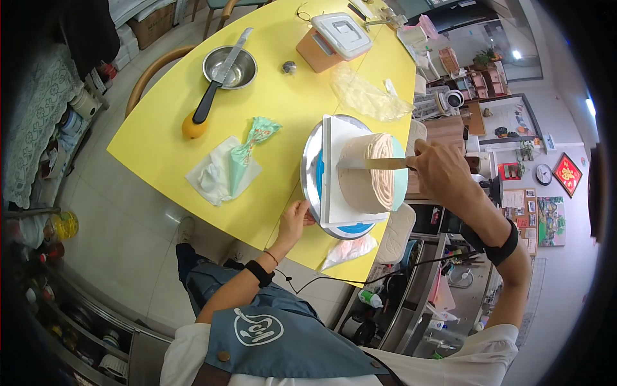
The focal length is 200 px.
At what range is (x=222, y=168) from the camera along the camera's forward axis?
439mm

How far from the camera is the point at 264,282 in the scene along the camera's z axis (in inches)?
13.42

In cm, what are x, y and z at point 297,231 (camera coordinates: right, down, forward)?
(-1.4, 7.9, 39.5)

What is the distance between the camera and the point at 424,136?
1071mm

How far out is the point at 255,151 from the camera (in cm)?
51.1

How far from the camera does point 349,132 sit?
50.3cm

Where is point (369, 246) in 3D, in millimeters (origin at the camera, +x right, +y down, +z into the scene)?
(254, 207, 720)

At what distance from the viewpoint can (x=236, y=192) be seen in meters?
0.461

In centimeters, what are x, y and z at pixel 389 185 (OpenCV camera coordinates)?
(19.9, -1.6, 42.9)

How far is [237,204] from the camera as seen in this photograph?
0.468 meters

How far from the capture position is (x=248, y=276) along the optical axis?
32.7 centimetres

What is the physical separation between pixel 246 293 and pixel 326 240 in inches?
13.91

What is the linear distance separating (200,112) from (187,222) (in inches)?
31.13

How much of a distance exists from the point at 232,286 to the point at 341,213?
29.4 centimetres

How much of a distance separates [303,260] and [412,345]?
162.2 cm

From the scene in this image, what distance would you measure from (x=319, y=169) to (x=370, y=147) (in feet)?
0.422

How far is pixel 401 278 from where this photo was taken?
56.54 inches
